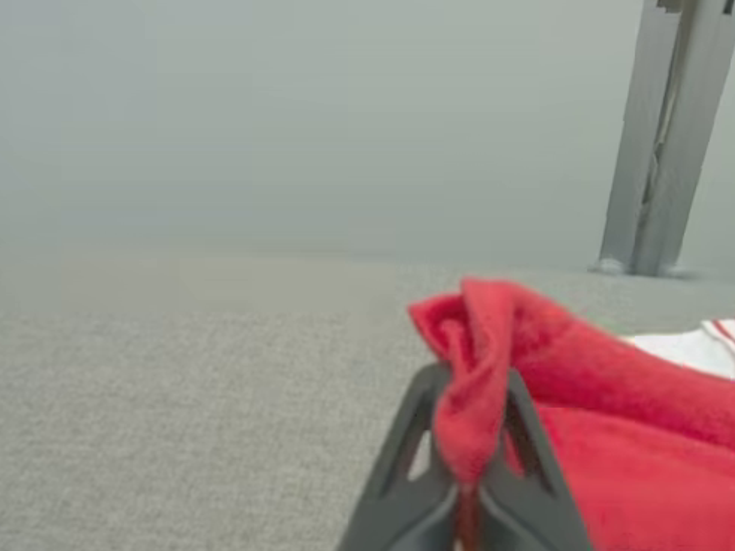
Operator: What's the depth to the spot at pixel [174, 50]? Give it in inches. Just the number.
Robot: 25.4
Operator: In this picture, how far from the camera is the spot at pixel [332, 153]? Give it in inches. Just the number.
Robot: 26.4
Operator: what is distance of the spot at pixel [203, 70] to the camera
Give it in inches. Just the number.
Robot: 25.6
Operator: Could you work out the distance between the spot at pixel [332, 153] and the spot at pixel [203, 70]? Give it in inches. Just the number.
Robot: 4.9
